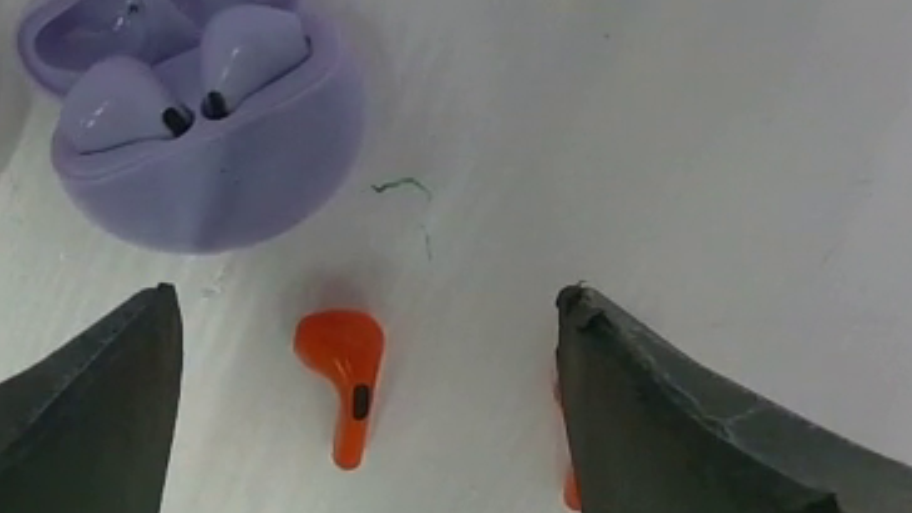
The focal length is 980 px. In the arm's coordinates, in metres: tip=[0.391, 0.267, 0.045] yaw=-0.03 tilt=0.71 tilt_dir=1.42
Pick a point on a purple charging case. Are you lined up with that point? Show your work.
Purple charging case: pixel (226, 186)
Where the gripper would land, going straight down: (352, 255)
Error right in the image ≈ -0.022 m
Error up in the image ≈ 0.017 m
Image right, in the arm's axes = (cos(yaw), sin(yaw)) = (cos(-0.03), sin(-0.03)) = (1.000, -0.030)
Image up, in the arm's axes = (-sin(yaw), cos(yaw)) = (0.030, 1.000)
Move = error right · image right + error up · image up = -0.022 · (1.000, -0.030) + 0.017 · (0.030, 1.000) = (-0.021, 0.018) m
Target = tip + move = (0.391, 0.267) + (-0.021, 0.018) = (0.370, 0.285) m
Distance to move = √((-0.021)² + 0.018²) = 0.028 m
Lined up (within 0.02 m)? 0.028 ≥ 0.02, so no
